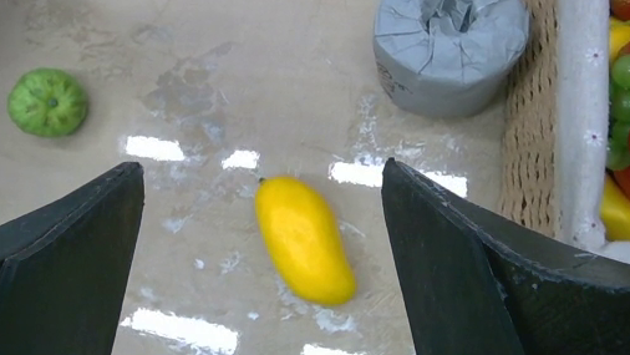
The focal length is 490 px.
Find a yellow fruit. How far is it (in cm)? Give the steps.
Position in the image: (298, 223)
Opposite edges: (282, 177), (325, 304)
Size in the image = √((325 − 282)² + (304 − 177)²) = 134 px
Actual size ≈ 11.1 cm
Depth = focal length × actual size / size in the image = 490 × 11.1 / 134 = 40.6 cm
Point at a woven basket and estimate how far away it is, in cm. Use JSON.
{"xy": [555, 135], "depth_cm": 28.7}
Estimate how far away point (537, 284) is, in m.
0.063
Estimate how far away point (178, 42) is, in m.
0.545
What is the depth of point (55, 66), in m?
0.576
